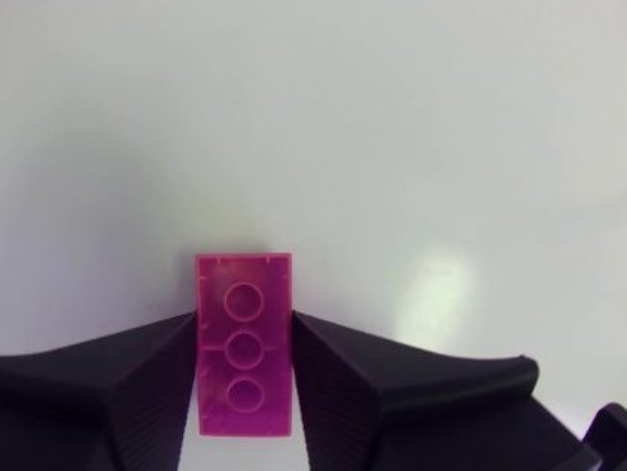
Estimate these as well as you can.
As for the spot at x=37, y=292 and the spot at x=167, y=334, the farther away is the spot at x=37, y=292.
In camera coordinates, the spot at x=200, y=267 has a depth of one hundred thirteen millimetres.
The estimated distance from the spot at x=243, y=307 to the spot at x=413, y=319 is sixty-nine millimetres.
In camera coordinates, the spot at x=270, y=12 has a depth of one hundred forty-one millimetres.
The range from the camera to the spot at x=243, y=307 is one hundred thirteen millimetres.
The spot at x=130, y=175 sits one hundred twenty-eight millimetres from the camera.
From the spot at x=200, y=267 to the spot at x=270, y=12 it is one hundred twenty-six millimetres.
